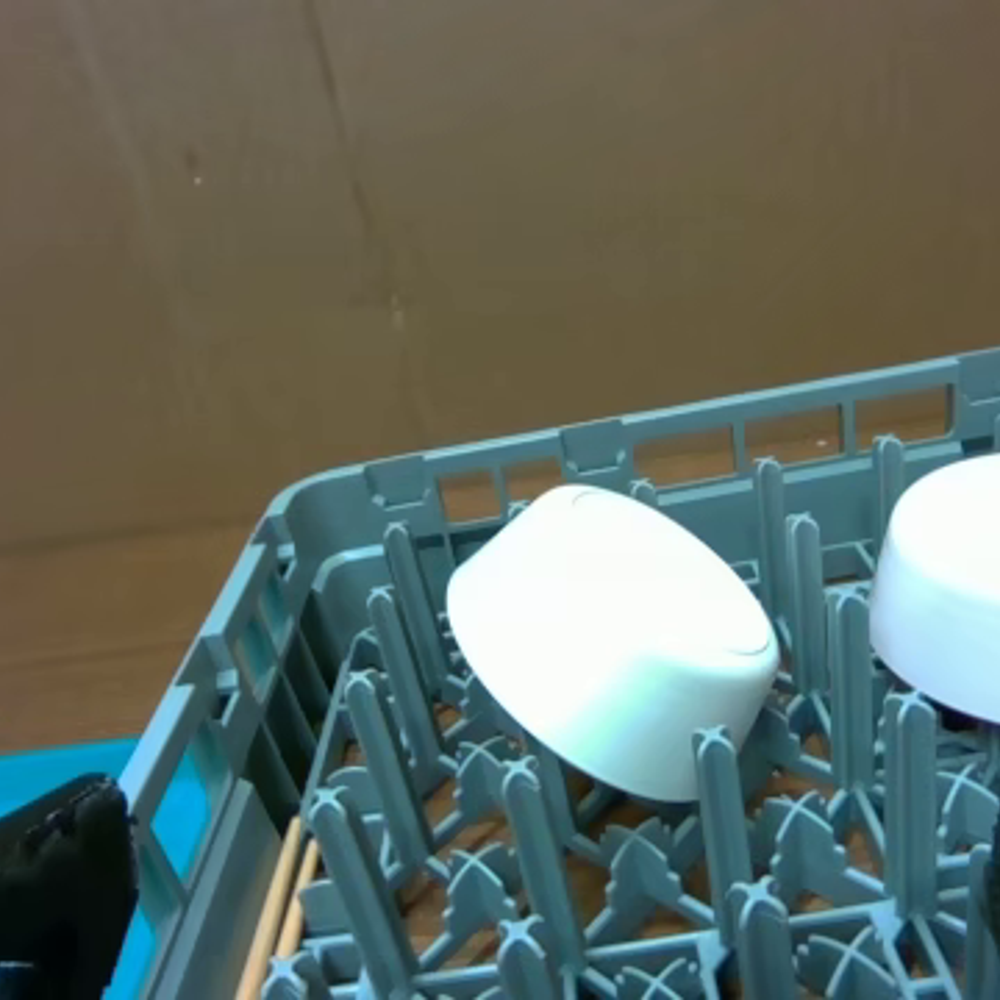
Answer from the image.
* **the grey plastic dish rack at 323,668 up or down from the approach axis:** Down
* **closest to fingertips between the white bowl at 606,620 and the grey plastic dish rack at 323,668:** The white bowl
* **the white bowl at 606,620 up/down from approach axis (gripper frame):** 7.4 cm down
